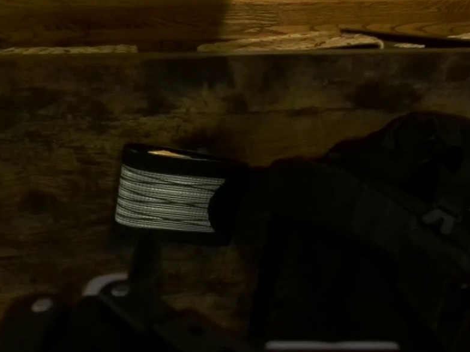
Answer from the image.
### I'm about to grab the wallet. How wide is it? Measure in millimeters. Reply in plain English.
roughly 81 mm

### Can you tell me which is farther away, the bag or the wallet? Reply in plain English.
Looks like the wallet.

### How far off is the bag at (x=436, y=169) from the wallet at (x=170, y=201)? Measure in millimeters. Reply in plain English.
Close to 228 mm.

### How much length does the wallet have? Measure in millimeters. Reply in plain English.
Estimated 117 mm.

